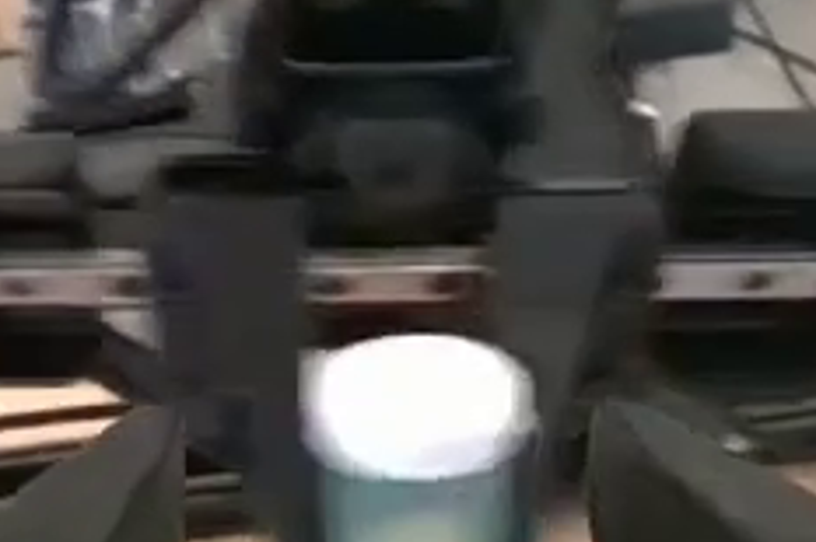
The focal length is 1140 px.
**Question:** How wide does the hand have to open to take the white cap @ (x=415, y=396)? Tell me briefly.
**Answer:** My estimate is 3.0 cm.

